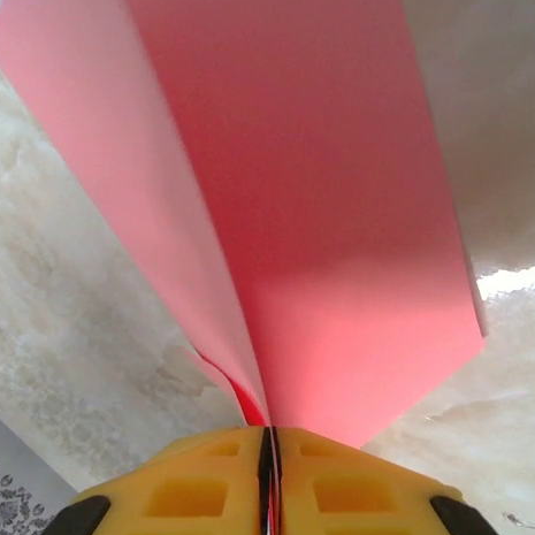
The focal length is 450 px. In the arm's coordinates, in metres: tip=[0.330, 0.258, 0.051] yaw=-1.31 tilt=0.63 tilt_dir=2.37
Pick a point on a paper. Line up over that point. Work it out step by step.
Paper: pixel (276, 159)
Where the gripper would land: (344, 334)
Offset right in the image ≈ -0.022 m
Offset up in the image ≈ 0.041 m
Image right, in the arm's axes = (cos(yaw), sin(yaw)) = (cos(-1.31), sin(-1.31)) = (0.258, -0.966)
Image up, in the arm's axes = (-sin(yaw), cos(yaw)) = (0.966, 0.258)
Move = offset right × image right + offset up × image up = -0.022 × (0.258, -0.966) + 0.041 × (0.966, 0.258) = (0.034, 0.032) m
Target = tip + move = (0.330, 0.258) + (0.034, 0.032) = (0.364, 0.290) m
Length of the move = √(0.034² + 0.032²) = 0.047 m
Lined up to begin with (within 0.02 m)? 0.047 ≥ 0.02, so no
